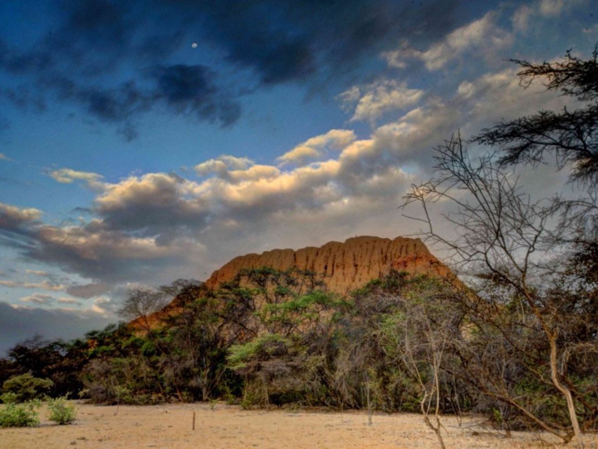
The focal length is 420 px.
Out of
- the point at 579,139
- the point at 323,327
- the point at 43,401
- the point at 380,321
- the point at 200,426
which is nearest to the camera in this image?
the point at 579,139

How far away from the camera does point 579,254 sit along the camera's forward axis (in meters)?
6.73

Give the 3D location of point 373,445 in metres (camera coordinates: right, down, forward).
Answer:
(1.67, 4.95, 9.29)

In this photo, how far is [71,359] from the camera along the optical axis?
31.8 m

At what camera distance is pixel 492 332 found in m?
7.76

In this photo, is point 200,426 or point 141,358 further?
point 141,358

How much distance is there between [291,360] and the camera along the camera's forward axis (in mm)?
20540

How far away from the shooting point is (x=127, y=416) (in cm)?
1740

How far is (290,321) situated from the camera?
22.7 metres

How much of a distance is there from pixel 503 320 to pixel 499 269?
3.70 feet

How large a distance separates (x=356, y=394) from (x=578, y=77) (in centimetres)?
1736

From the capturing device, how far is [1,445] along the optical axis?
30.0 ft

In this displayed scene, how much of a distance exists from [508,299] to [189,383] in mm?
24019

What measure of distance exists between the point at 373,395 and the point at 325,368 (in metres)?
2.55

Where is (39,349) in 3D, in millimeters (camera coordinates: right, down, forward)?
(-18800, 9063, 30640)

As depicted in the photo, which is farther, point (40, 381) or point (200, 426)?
point (40, 381)

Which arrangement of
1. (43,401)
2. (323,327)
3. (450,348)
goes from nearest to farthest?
(450,348) < (323,327) < (43,401)

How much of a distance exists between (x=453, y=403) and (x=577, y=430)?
47.3ft

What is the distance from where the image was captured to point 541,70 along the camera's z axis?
6394 millimetres

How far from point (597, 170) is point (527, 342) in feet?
9.88

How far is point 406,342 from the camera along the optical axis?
6.34 meters

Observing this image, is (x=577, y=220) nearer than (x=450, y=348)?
Yes

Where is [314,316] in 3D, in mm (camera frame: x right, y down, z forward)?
(811, 4767, 21564)
